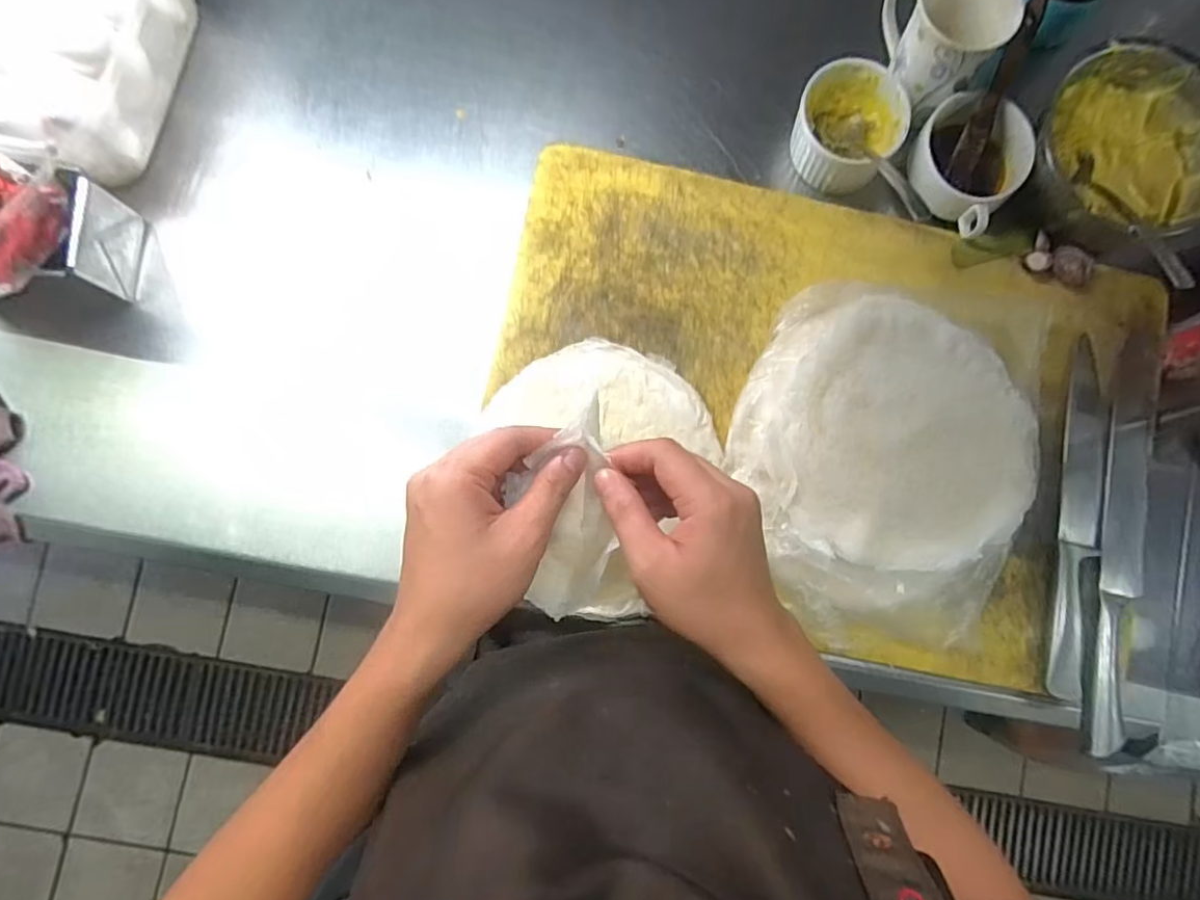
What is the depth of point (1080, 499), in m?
0.525
